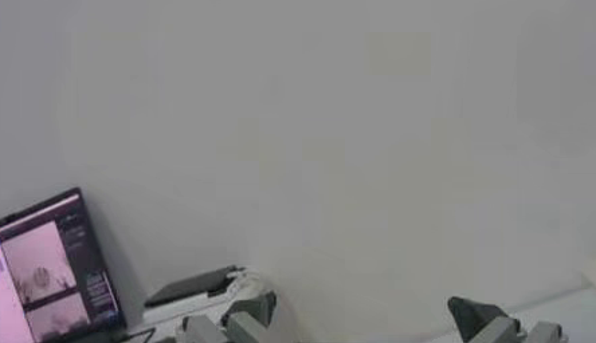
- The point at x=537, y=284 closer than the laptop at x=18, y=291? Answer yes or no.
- yes
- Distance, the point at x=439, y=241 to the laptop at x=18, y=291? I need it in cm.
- approx. 74.5 centimeters
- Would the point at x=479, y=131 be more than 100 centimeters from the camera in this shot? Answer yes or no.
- no
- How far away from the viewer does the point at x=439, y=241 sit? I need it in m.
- approx. 0.673 meters
